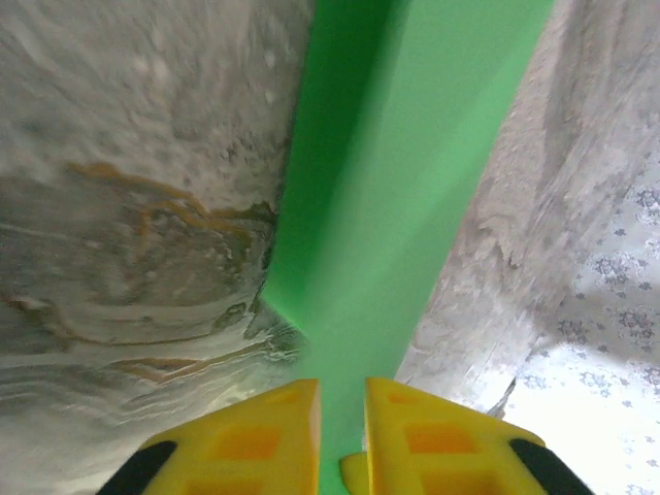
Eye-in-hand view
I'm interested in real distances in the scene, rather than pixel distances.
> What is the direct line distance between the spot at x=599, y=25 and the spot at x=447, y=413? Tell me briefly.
approx 20 cm
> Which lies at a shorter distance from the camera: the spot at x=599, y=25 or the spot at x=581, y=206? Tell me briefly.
Closer: the spot at x=599, y=25
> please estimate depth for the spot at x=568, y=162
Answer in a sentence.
The depth is 26 cm.
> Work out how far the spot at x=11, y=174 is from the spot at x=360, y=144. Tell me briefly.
Approximately 7 cm.
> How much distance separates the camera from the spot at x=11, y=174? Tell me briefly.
Estimated at 6 cm.
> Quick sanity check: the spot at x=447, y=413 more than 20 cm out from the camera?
No
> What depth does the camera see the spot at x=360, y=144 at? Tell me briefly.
10 cm from the camera.
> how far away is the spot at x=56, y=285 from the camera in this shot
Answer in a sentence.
It's 7 cm away.
